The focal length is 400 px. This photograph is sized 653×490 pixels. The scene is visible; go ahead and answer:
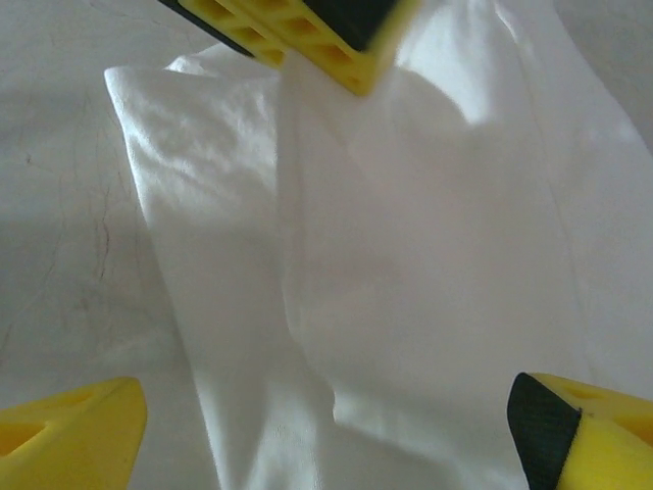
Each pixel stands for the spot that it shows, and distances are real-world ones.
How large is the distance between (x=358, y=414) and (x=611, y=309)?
120mm

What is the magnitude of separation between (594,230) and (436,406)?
11.7 centimetres

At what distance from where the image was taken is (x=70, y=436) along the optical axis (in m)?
0.07

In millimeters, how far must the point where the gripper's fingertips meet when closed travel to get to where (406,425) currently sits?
71

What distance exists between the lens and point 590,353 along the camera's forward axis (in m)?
0.16

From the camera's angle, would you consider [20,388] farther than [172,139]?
No

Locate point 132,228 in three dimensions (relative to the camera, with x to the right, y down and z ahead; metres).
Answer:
(-0.085, -0.008, 0.179)

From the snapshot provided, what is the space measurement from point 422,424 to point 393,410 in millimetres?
12

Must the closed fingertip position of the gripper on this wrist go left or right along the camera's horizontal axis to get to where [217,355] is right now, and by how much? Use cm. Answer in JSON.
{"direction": "left", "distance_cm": 4.2}

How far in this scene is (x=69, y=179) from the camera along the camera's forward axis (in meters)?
0.19

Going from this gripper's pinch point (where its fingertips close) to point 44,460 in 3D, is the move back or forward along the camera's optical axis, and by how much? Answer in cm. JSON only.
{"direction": "back", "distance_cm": 3.0}

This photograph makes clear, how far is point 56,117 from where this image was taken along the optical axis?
20.3 cm

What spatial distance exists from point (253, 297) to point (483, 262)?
0.10 m

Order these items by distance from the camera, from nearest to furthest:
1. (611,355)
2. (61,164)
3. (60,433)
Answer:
(60,433), (611,355), (61,164)

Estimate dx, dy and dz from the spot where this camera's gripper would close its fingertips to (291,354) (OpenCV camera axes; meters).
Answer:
(-0.014, 0.008, 0.066)

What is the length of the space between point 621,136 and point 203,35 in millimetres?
241

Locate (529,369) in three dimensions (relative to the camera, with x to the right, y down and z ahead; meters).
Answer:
(0.083, 0.049, 0.160)

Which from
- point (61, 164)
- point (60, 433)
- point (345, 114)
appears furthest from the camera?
point (61, 164)

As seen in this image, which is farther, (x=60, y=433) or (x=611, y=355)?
(x=611, y=355)

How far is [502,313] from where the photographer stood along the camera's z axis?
0.17 metres

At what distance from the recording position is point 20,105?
8.09 inches

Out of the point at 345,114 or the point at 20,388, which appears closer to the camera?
the point at 345,114

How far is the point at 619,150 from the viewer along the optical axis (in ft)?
0.69

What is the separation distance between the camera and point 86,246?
17.5 centimetres

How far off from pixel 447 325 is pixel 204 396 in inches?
3.91

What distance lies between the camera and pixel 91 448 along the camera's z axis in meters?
0.07

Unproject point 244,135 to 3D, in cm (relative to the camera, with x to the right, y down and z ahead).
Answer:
(-3.9, -5.7, 20.4)
